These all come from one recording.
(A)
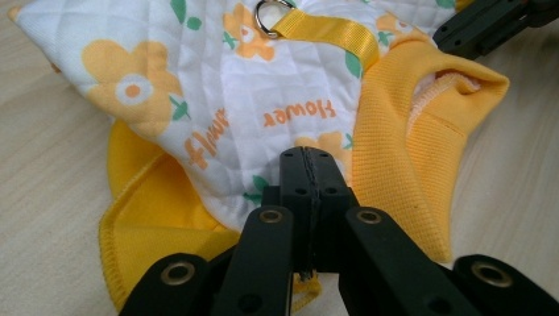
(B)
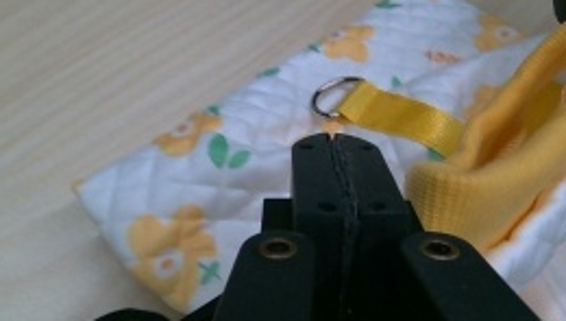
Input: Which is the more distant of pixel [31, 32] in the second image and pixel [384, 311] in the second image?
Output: pixel [31, 32] in the second image
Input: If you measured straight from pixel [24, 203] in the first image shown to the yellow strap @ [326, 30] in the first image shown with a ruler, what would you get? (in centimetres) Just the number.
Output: 14
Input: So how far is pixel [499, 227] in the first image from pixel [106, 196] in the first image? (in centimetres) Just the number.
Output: 17
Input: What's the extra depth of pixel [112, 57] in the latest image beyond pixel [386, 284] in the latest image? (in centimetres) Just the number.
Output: 14
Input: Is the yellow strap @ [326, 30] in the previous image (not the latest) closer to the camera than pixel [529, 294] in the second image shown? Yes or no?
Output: yes
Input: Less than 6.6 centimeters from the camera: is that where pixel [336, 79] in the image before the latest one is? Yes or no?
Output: no
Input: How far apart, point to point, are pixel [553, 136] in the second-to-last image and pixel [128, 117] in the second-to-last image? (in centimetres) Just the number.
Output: 22
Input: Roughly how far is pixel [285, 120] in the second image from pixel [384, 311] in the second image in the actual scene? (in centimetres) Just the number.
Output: 11
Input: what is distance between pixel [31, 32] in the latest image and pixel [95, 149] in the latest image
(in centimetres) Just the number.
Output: 7
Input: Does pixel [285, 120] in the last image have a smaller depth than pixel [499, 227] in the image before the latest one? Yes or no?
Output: no
